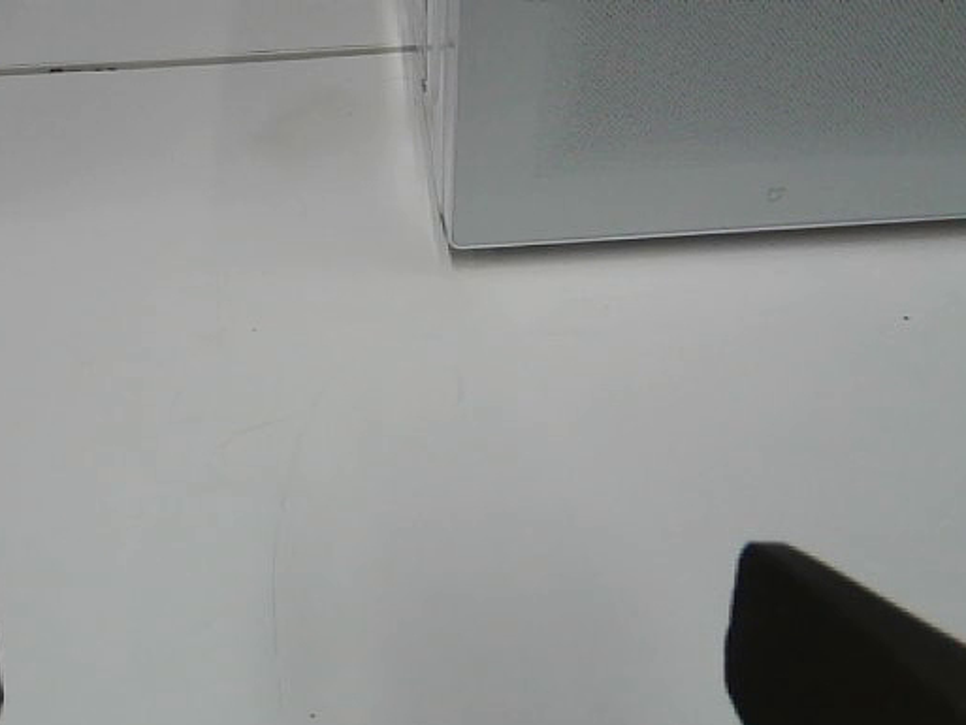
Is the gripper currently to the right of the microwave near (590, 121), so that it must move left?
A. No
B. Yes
A. No
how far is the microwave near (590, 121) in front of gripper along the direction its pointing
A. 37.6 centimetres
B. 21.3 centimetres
A. 37.6 centimetres
